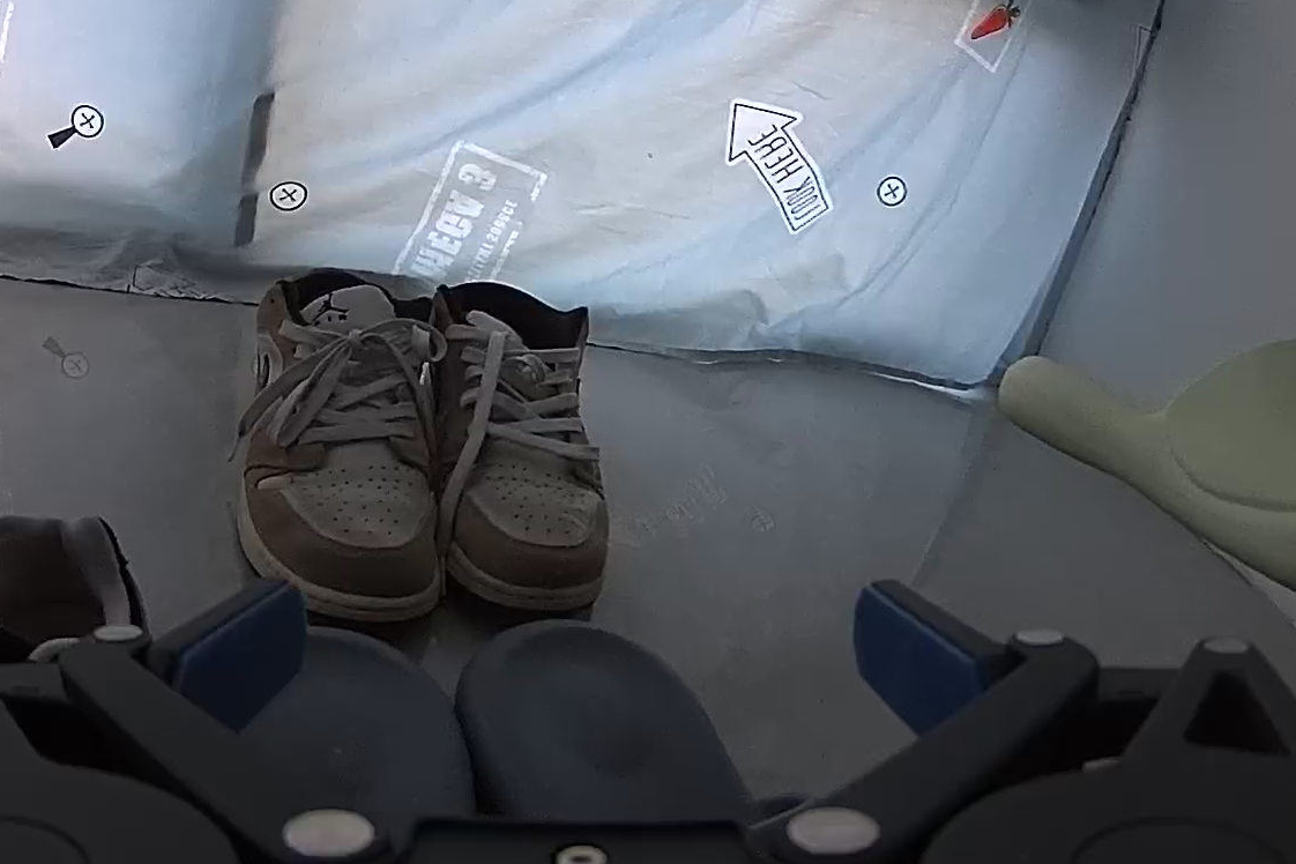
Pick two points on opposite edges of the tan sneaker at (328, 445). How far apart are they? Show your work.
Real size ≈ 9.3 cm
Endpoints: (245, 445), (432, 446)
Size in the image = √((432 - 245)² + (446 - 445)²) = 187 px
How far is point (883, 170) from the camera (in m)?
0.759
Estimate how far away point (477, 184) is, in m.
0.691
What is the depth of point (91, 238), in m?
0.617
